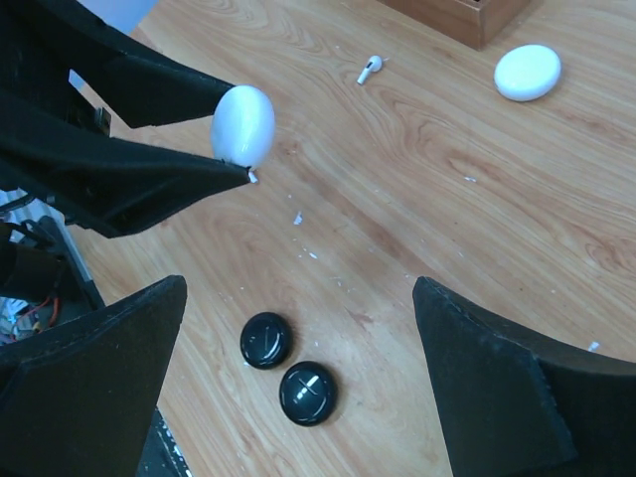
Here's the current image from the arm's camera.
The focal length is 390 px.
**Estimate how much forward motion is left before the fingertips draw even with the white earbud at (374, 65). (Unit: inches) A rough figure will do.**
About 12 inches, forward only.

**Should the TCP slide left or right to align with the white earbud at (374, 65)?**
Confirmed: right.

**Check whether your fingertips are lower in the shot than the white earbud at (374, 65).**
Yes.

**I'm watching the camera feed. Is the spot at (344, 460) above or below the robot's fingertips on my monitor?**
The spot at (344, 460) appears below the robot's fingertips in the picture.

